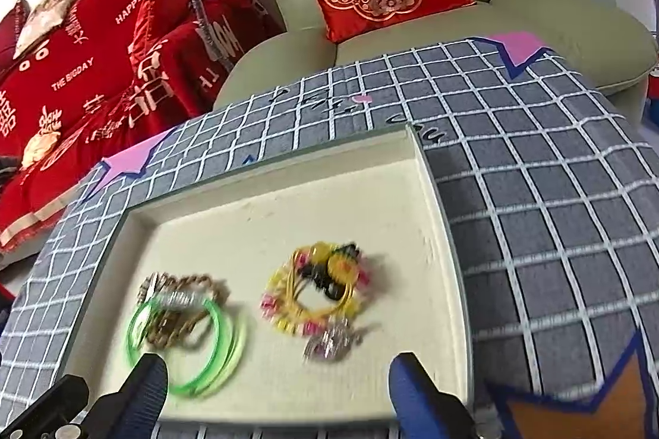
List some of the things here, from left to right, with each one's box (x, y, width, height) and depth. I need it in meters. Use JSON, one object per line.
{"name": "white rectangular tray", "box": [62, 127, 409, 298], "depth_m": 0.269}
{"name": "green bracelet", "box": [125, 295, 117, 102], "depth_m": 0.233}
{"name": "silver charm", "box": [138, 272, 31, 33], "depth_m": 0.271}
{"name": "silver jewelry piece", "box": [154, 289, 53, 22], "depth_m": 0.258}
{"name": "colorful beaded bracelet", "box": [260, 242, 109, 94], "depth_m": 0.206}
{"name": "silver charm", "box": [304, 317, 57, 44], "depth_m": 0.202}

